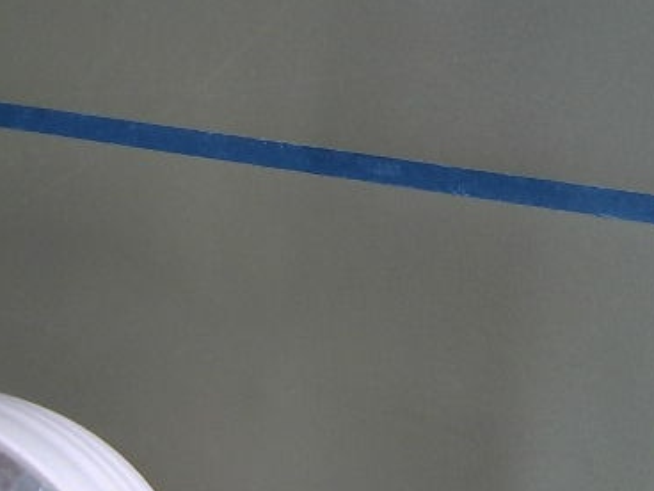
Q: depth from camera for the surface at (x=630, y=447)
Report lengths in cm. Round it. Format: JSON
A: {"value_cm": 29}
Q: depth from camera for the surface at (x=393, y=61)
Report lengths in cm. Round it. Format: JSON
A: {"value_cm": 30}
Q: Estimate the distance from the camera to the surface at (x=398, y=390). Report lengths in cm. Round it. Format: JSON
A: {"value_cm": 30}
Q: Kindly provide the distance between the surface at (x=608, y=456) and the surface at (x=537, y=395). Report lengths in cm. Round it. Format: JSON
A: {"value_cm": 3}
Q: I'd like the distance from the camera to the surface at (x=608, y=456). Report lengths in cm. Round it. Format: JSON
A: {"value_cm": 29}
